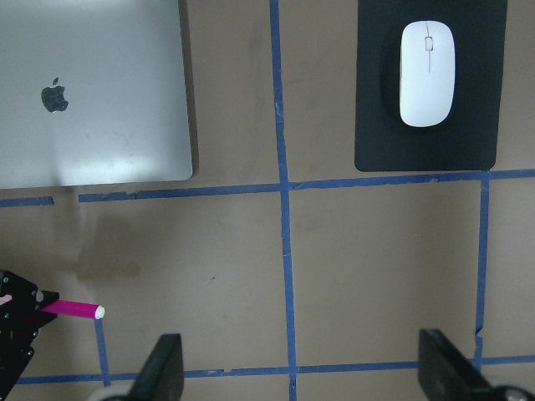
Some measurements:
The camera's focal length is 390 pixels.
> What lateral offset separates the mouse from the gripper's fingertips in mm? No need to be exact.
156 mm to the right
> how far forward along the gripper's axis is the mouse relative to the finger tips
Answer in mm. No need to be exact.
279 mm
> Seen from my wrist camera, is the mouse above or below my line, and how far in mm? No need to be exact.
197 mm up
